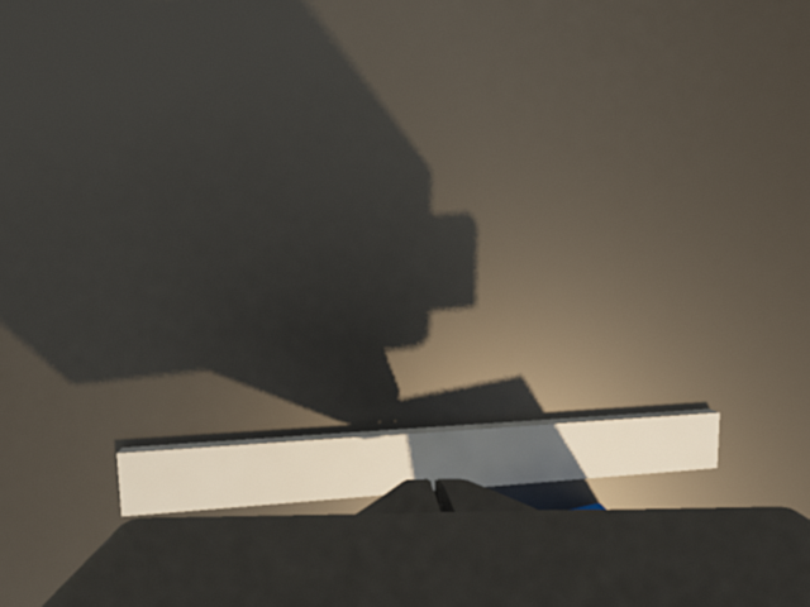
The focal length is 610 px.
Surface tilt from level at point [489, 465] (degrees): 0
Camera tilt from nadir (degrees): 11
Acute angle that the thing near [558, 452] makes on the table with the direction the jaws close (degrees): 1
